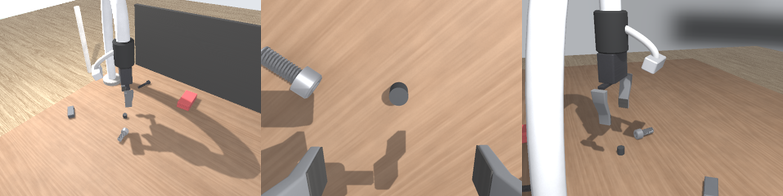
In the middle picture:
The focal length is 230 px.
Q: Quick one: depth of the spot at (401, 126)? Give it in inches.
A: 9.0in.
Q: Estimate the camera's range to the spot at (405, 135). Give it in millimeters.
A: 232mm.
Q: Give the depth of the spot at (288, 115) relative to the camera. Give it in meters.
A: 0.230m.
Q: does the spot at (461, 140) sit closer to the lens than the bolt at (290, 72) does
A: No.
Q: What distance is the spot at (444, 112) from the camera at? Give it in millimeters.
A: 222mm.
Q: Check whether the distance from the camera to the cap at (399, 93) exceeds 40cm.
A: No.
